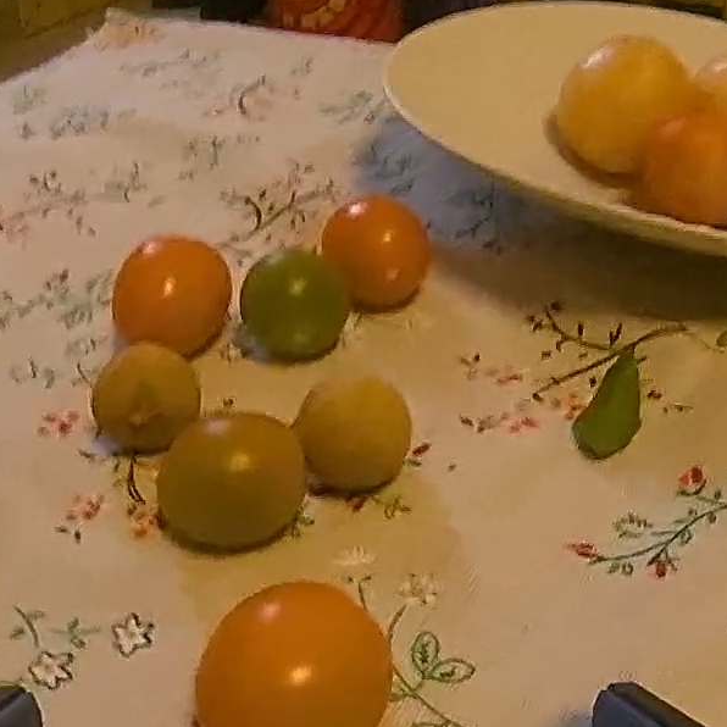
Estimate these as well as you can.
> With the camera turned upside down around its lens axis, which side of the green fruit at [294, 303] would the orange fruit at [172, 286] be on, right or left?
right
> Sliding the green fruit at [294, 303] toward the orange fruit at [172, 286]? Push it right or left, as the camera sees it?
left
